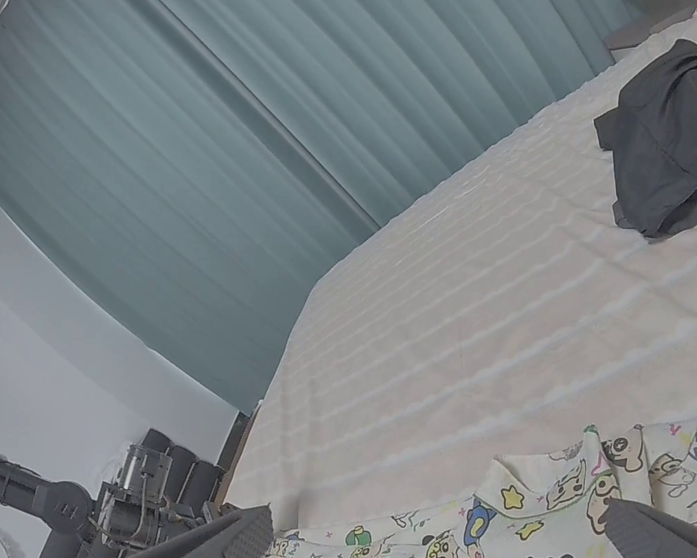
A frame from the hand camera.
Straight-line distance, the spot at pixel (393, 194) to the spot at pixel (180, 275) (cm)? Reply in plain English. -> About 125.9 centimetres.
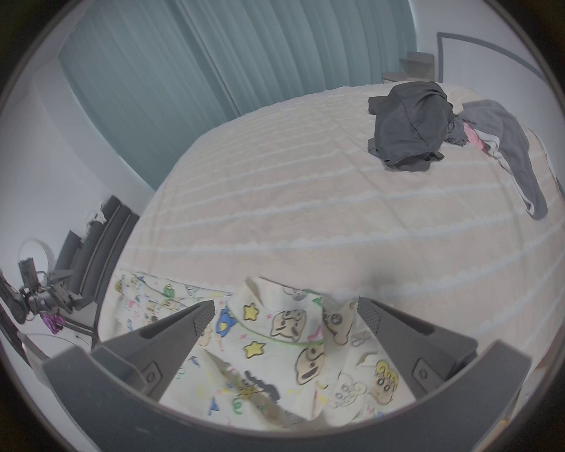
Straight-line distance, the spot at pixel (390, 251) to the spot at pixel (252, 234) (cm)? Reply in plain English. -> About 22.5 centimetres.
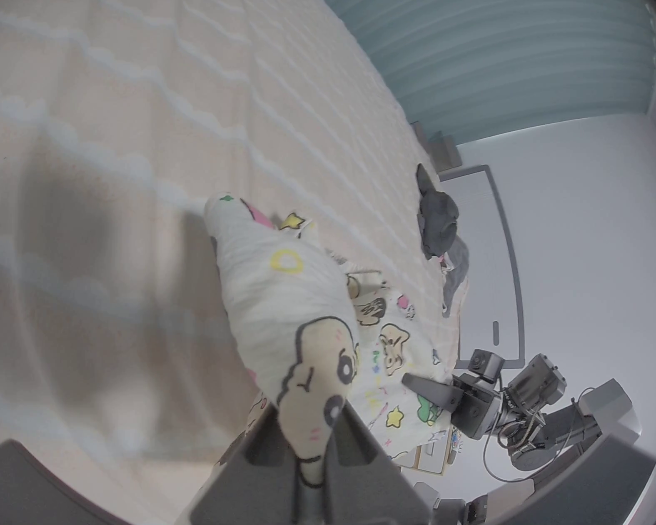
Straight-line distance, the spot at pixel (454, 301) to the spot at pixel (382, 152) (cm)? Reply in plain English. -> About 93.2 centimetres.
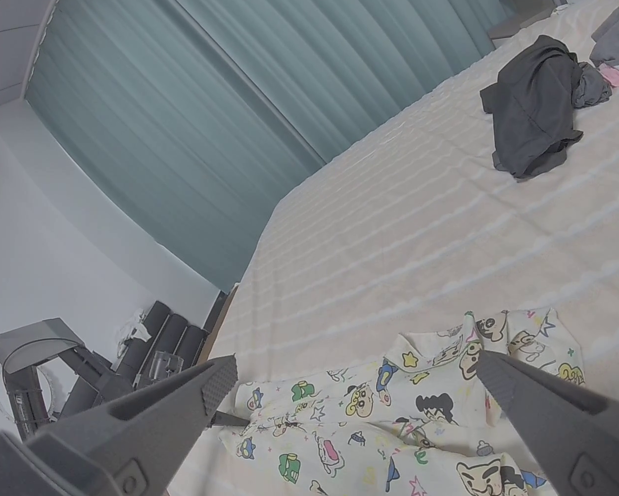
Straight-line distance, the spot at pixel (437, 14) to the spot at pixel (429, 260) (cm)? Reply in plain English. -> About 148.9 centimetres.
